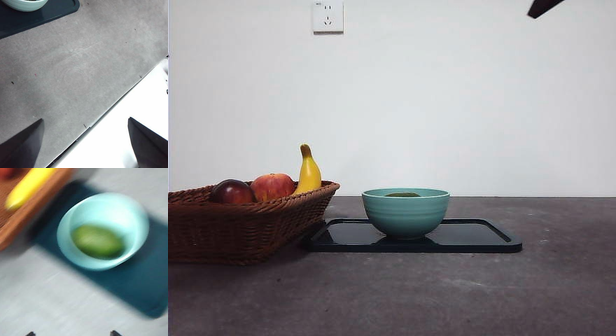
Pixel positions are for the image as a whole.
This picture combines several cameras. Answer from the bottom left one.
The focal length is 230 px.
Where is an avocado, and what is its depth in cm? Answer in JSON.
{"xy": [98, 241], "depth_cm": 34.6}
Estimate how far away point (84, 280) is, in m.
0.384
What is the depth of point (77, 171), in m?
0.458
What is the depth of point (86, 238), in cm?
35.1
